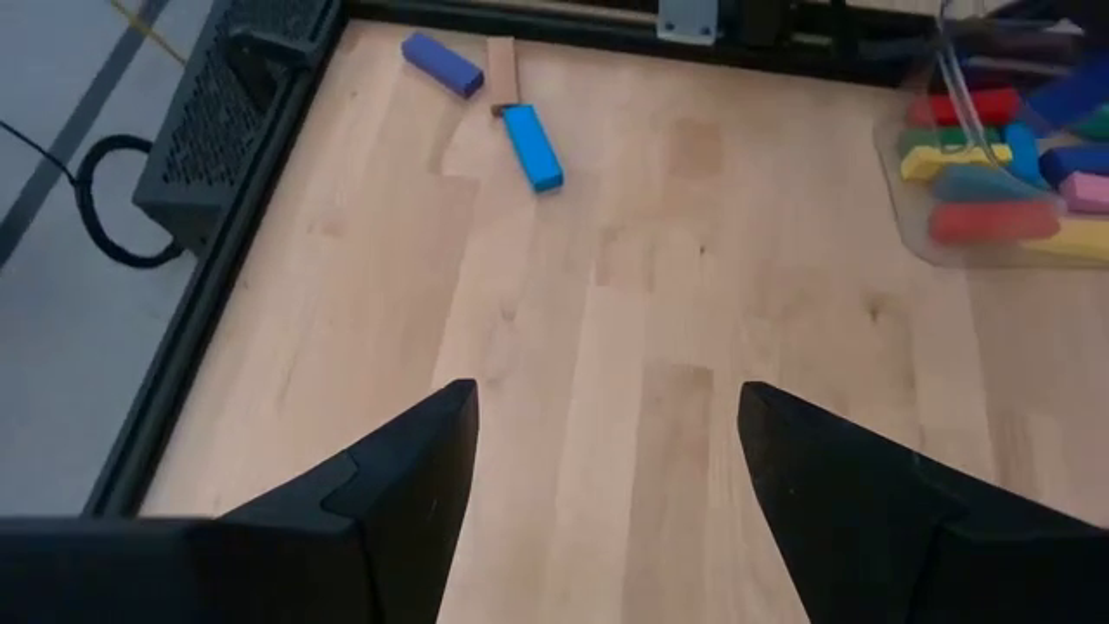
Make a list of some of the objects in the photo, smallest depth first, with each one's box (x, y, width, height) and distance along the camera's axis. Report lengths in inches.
1. red block: [929, 201, 131, 43], 16.3 in
2. bright blue block: [503, 106, 60, 86], 17.0 in
3. clear plastic container: [875, 2, 234, 267], 17.1 in
4. bright blue block: [931, 165, 112, 38], 17.1 in
5. bright blue block: [1003, 123, 45, 66], 17.3 in
6. yellow block: [901, 144, 111, 38], 17.5 in
7. dark blue block: [1040, 146, 69, 43], 17.5 in
8. green block: [898, 127, 104, 31], 17.8 in
9. red block: [906, 87, 115, 40], 18.4 in
10. bright blue block: [402, 33, 81, 66], 18.5 in
11. dark blue block: [1019, 54, 90, 81], 18.6 in
12. wooden block: [487, 36, 33, 80], 18.7 in
13. black perforated metal box: [133, 0, 201, 253], 31.7 in

